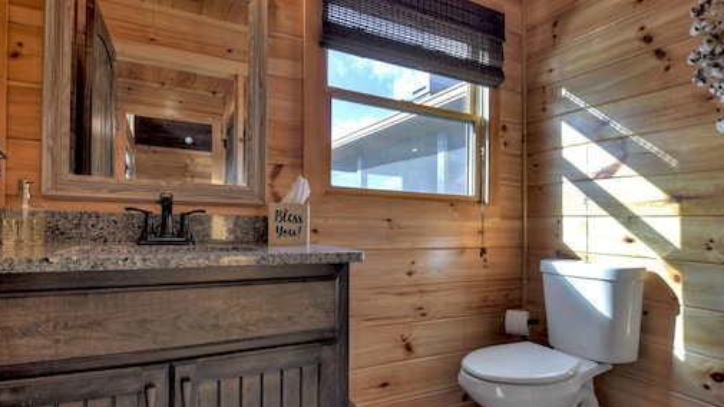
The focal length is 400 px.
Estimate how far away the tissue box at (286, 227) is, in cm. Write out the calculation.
Edges: (289, 203), (289, 246)
Real span: about 15.9 cm
Span in the image = 246 - 203 = 43 px
Depth = focal length * real span / span in the image = 400 * 15.9 / 43 = 147.9 cm
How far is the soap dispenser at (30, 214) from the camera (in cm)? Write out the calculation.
Edges: (31, 180), (31, 246)
Real span: about 20.6 cm
Span in the image = 246 - 180 = 66 px
Depth = focal length * real span / span in the image = 400 * 20.6 / 66 = 124.8 cm
